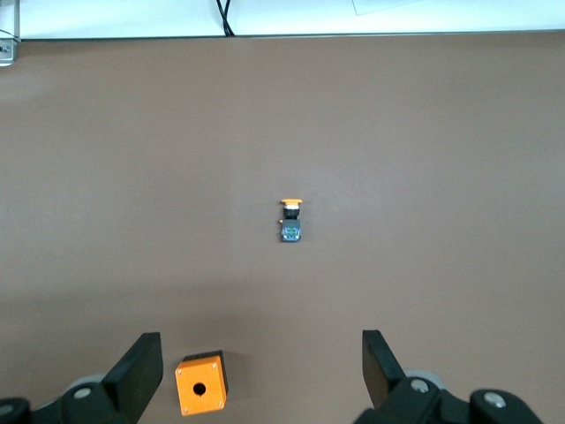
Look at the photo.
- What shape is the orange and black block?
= cube
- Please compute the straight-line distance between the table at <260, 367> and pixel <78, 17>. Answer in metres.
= 0.76
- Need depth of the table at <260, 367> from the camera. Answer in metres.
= 0.63
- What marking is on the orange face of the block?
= a black dot in the center
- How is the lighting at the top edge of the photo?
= very bright
